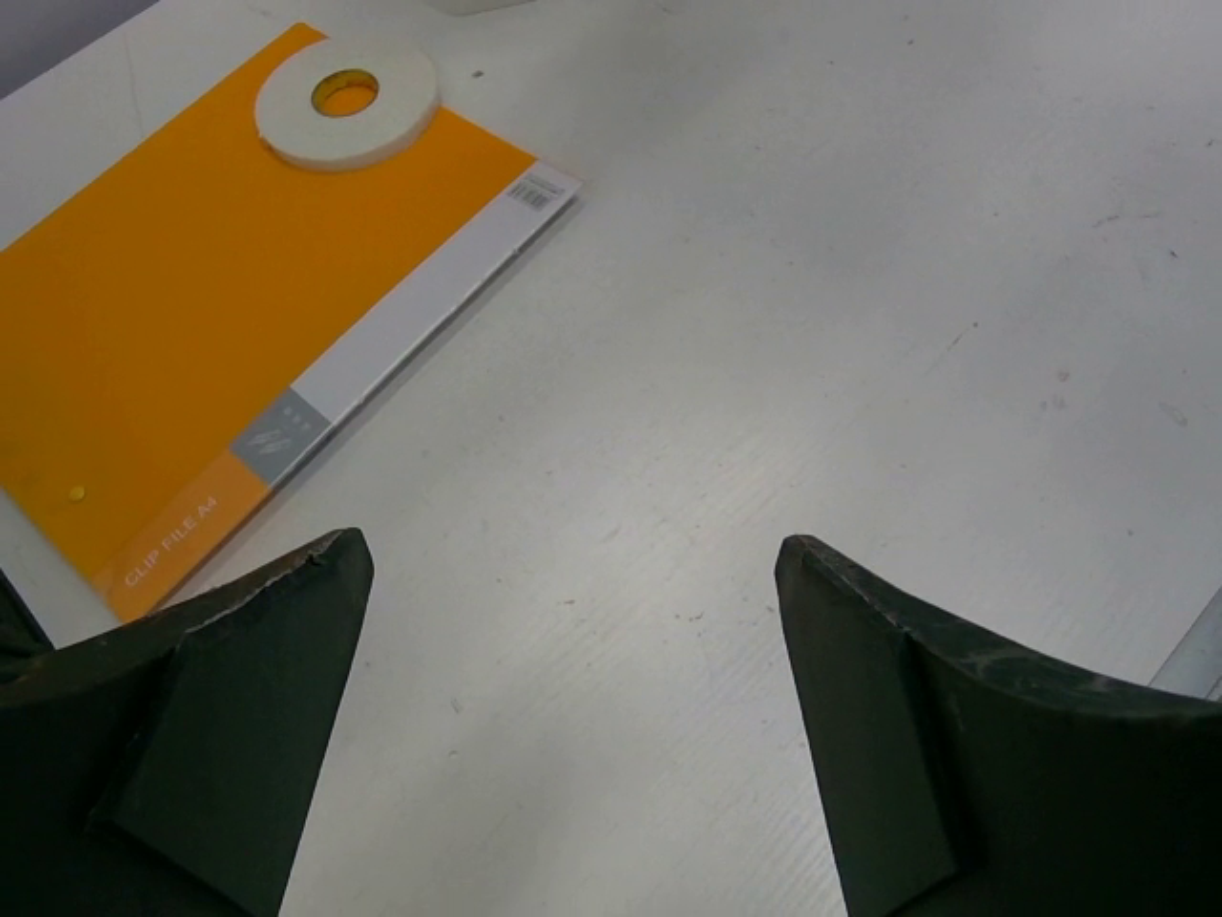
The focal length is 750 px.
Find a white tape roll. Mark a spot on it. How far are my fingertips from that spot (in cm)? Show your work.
Where the fingertips would meet: at (569, 550), depth ~ 14.9 cm
White tape roll: at (319, 142), depth ~ 43.3 cm
Forward = object depth - fingertip depth = 43.3 - 14.9 = 28.4 cm
Right of the fingertips ~ -15.6 cm
Down from the fingertips ~ -20.5 cm
Total distance = sqrt(forward**2 + right**2 + down**2) = sqrt(28.4**2 + (-15.6)**2 + (-20.5)**2) = 38.3 cm
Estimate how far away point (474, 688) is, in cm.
32.8
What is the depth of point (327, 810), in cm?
31.2
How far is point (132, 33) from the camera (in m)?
0.495
